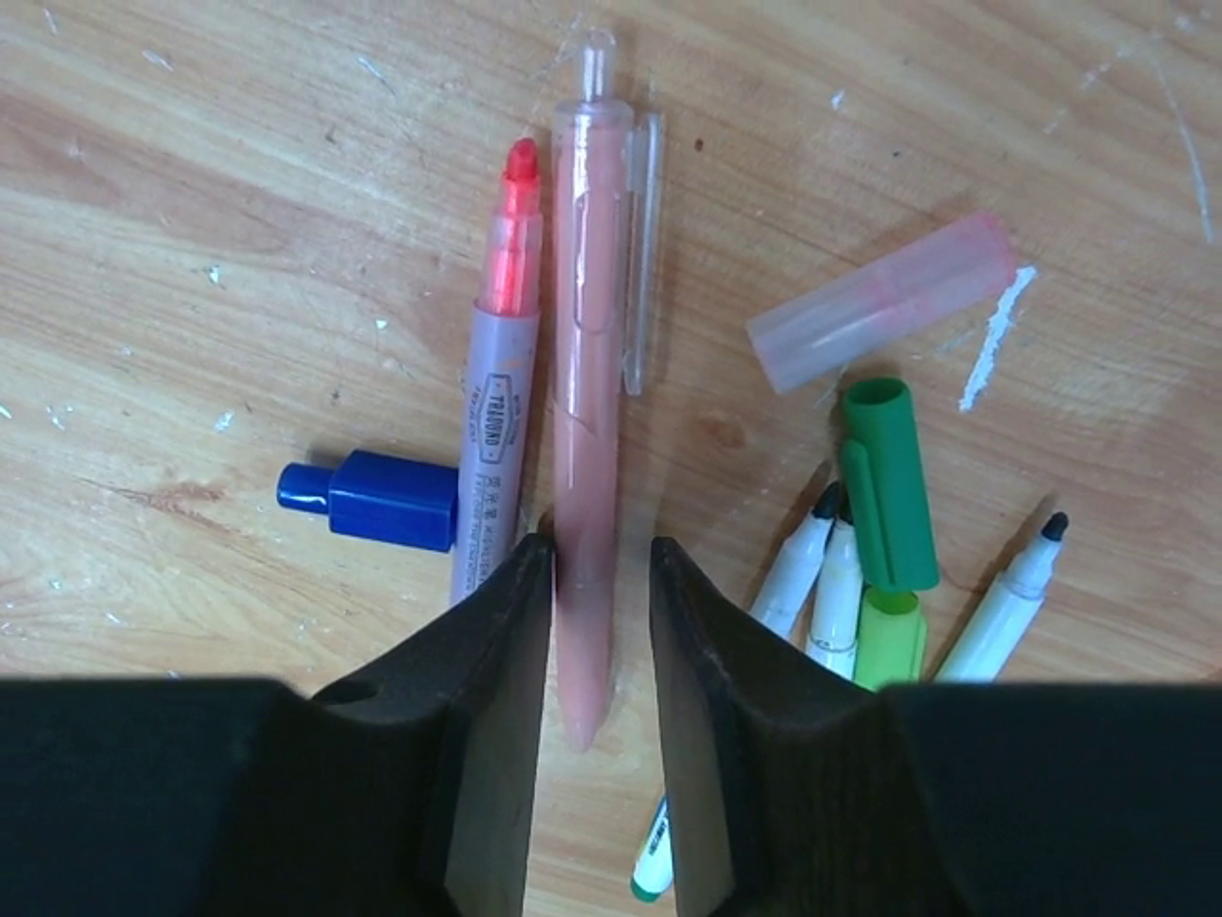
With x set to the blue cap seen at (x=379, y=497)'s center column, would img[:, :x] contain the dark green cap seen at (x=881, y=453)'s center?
No.

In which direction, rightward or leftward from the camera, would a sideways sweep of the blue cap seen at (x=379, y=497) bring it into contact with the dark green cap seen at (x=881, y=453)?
Rightward.

